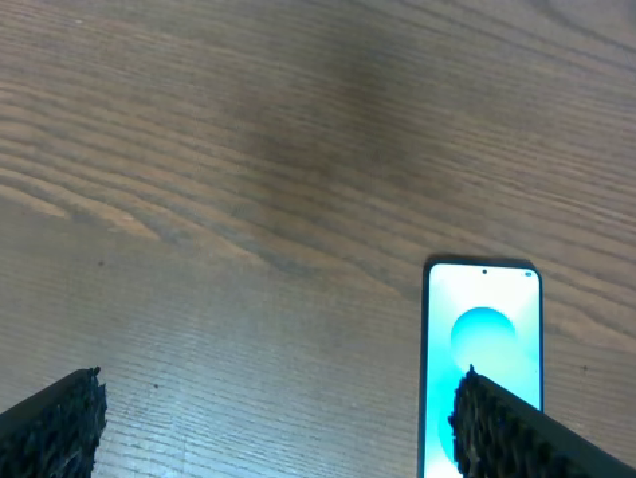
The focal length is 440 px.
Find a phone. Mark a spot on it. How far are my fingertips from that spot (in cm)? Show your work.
Where the fingertips would meet: at (277, 397), depth ≈ 9.5 cm
Phone: at (483, 310), depth ≈ 28.0 cm
Forward = object depth − fingertip depth = 28.0 − 9.5 = 18.5 cm
Right of the fingertips ≈ 13.1 cm
Down from the fingertips ≈ 1.0 cm
Distance = √(forward² + right² + down²) = √(18.5² + 13.1² + 1.0²) = 22.7 cm
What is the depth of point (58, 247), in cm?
28.5
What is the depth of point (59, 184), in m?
0.291
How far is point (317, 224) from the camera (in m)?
0.293
